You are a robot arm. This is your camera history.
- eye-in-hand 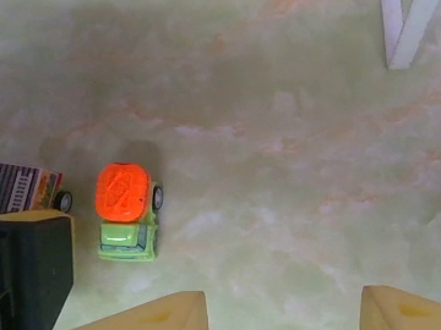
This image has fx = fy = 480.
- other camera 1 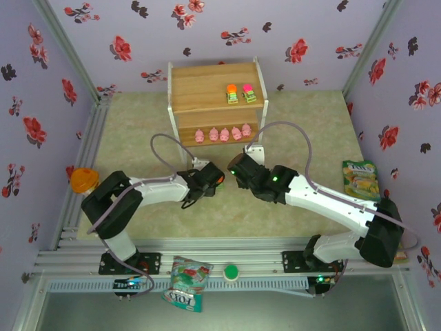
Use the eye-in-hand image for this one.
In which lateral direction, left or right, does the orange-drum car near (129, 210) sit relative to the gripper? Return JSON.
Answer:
{"result": "left"}
